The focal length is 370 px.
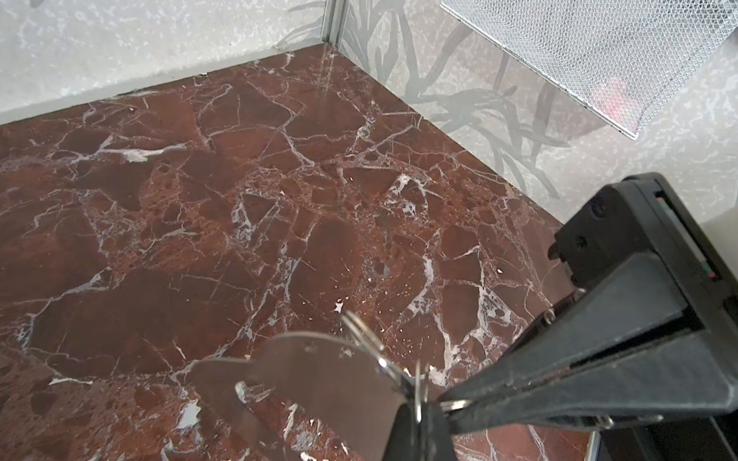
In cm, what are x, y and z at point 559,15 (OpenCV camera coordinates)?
(28.0, -29.6, 49.3)

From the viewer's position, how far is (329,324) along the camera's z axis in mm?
407

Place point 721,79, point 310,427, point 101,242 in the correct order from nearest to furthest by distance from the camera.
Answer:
point 310,427
point 101,242
point 721,79

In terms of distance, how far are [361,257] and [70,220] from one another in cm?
29.2

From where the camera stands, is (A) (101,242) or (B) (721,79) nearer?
(A) (101,242)

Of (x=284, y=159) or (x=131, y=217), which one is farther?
(x=284, y=159)

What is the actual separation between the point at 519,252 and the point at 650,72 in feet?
0.996

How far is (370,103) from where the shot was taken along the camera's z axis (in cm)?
68.0

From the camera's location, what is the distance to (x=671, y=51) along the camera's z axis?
1.436 ft

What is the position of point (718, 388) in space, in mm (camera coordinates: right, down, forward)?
(96, 41, 90)

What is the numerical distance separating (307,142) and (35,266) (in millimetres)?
322

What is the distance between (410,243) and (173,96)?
382 millimetres

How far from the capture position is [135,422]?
32.3 centimetres

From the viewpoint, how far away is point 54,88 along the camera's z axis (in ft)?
1.666

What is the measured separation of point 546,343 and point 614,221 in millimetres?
55

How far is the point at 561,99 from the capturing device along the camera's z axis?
1.928 feet

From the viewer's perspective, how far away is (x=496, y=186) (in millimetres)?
635

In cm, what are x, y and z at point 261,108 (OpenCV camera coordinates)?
(-16.0, -17.6, 58.7)

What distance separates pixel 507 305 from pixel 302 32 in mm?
627

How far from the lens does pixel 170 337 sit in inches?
14.31

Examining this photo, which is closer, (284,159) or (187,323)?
(187,323)

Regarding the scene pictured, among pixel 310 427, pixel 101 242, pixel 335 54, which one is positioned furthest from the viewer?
pixel 335 54

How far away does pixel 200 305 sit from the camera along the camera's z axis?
388mm
